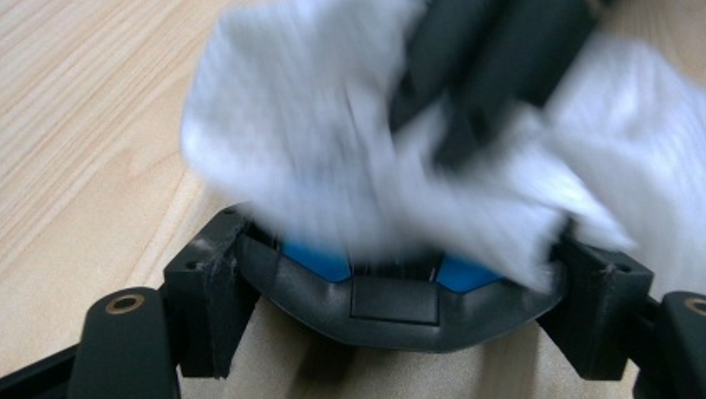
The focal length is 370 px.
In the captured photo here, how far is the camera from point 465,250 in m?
0.07

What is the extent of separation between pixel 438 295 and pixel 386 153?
0.03 meters

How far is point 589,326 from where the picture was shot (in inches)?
2.52

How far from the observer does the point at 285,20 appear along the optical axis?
0.07 m

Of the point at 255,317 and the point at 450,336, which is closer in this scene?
the point at 450,336

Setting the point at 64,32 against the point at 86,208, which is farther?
the point at 64,32

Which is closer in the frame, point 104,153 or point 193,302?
point 193,302

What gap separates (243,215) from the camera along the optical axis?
3.24 inches

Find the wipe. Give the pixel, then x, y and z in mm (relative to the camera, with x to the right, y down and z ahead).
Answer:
(332,150), at (-4, -10, 73)

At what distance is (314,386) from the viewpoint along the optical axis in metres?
0.09

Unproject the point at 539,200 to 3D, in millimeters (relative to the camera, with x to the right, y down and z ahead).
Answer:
(37, 0, 72)

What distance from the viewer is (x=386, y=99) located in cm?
6.8

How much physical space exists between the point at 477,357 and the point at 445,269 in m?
0.04

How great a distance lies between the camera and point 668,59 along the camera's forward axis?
139 millimetres

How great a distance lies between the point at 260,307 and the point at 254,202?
0.04m

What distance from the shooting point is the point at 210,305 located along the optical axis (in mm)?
64

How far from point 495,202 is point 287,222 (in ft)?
0.14

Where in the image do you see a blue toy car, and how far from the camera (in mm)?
[317, 260], 72 mm

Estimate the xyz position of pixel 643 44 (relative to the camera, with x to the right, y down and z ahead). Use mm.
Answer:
(117, -63, 146)
